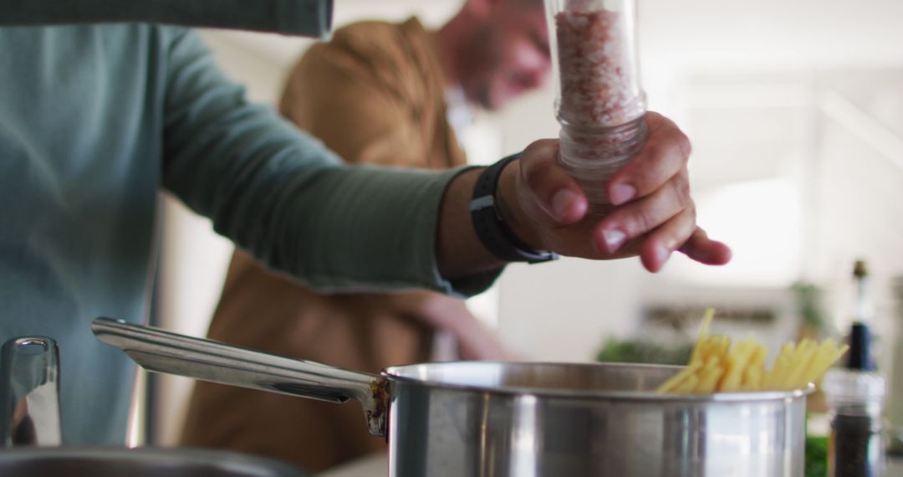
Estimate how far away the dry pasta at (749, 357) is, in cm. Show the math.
Edges: (657, 391), (846, 348)
Physical size ≈ 8.8 cm
Apparent size = √((846 - 657)² + (391 - 348)²) = 194 px
Focal length ≈ 900 px
Distance from the camera = focal length · physical size / apparent size = 900 · 8.8 / 194 = 40.8 cm
